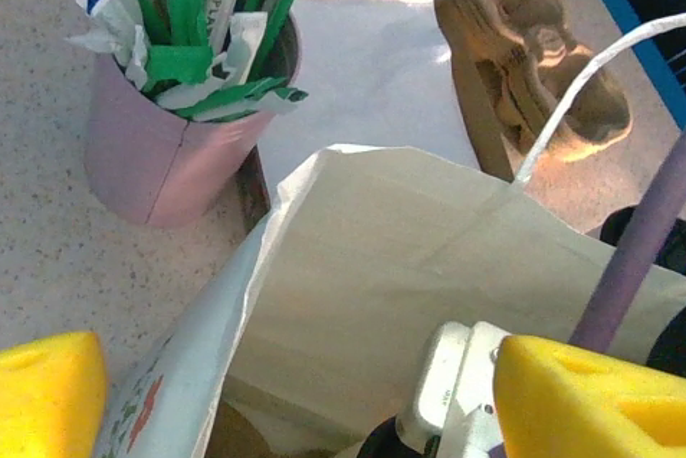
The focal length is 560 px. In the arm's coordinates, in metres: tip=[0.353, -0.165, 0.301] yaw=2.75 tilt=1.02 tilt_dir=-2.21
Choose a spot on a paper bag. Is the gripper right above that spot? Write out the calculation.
Paper bag: at (378, 247)
Going straight down, the gripper lands at: (118, 433)
Offset right in the image ≈ 0.065 m
Offset up in the image ≈ 0.057 m
Image right, in the arm's axes = (cos(yaw), sin(yaw)) = (cos(2.75), sin(2.75)) = (-0.924, 0.382)
Image up, in the arm's axes = (-sin(yaw), cos(yaw)) = (-0.382, -0.924)
Move = offset right * image right + offset up * image up = 0.065 * (-0.924, 0.382) + 0.057 * (-0.382, -0.924) = (-0.082, -0.028) m
New position = tip + move = (0.353, -0.165) + (-0.082, -0.028) = (0.271, -0.193) m
Length of the move = sqrt((-0.082)^2 + (-0.028)^2) = 0.087 m
Lined up (within 0.02 m)? 0.087 >= 0.02, so no
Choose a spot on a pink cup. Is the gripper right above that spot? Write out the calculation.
Pink cup: at (157, 167)
Going straight down, the gripper lands at: (118, 433)
Offset right in the image ≈ -0.009 m, ignoring height (the point only appears right of the landing spot because of the viewpoint)
Offset up in the image ≈ 0.126 m
Image right, in the arm's axes = (cos(yaw), sin(yaw)) = (cos(2.75), sin(2.75)) = (-0.924, 0.382)
Image up, in the arm's axes = (-sin(yaw), cos(yaw)) = (-0.382, -0.924)
Move = offset right * image right + offset up * image up = -0.009 * (-0.924, 0.382) + 0.126 * (-0.382, -0.924) = (-0.040, -0.120) m
New position = tip + move = (0.353, -0.165) + (-0.040, -0.120) = (0.313, -0.285) m
Length of the move = sqrt((-0.040)^2 + (-0.120)^2) = 0.126 m
Lined up (within 0.02 m)? 0.126 >= 0.02, so no
